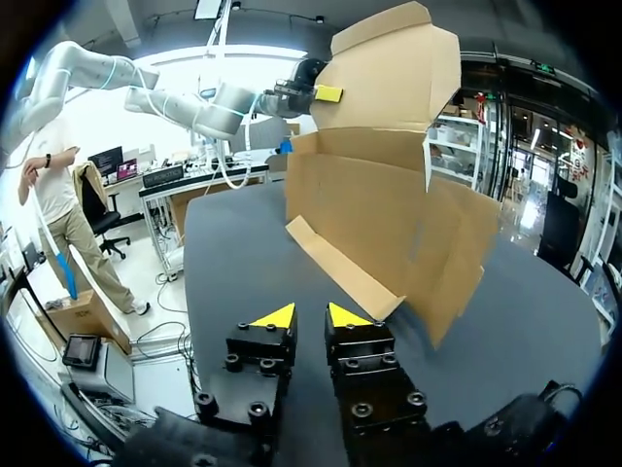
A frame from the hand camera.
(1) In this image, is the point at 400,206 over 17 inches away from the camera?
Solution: No
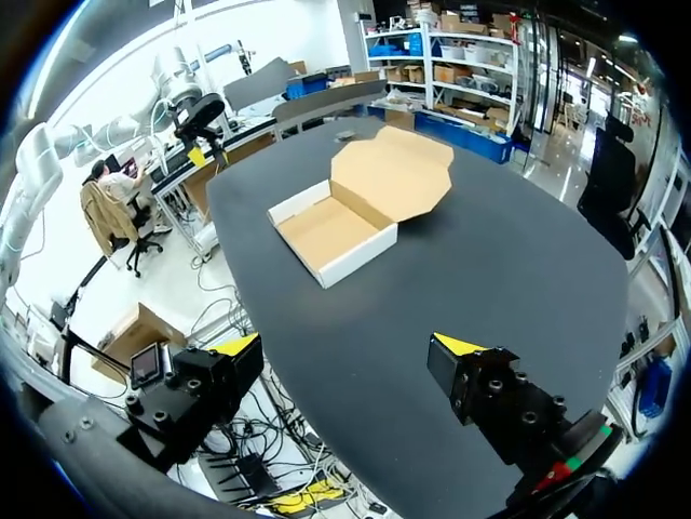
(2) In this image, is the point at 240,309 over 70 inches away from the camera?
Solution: No
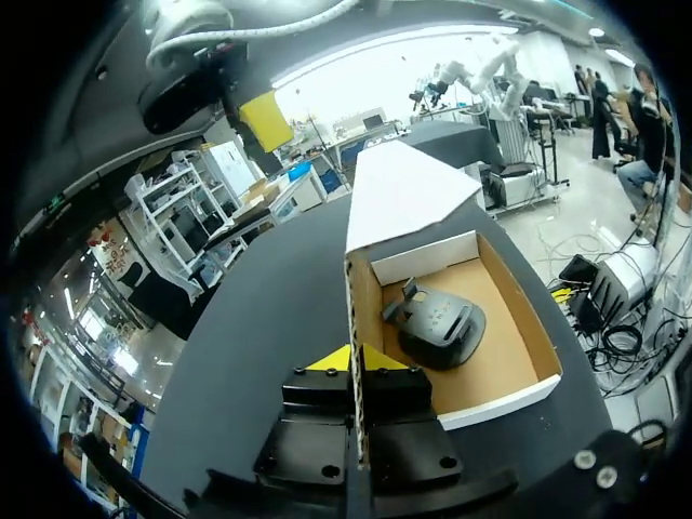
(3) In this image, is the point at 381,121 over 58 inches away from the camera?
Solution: Yes
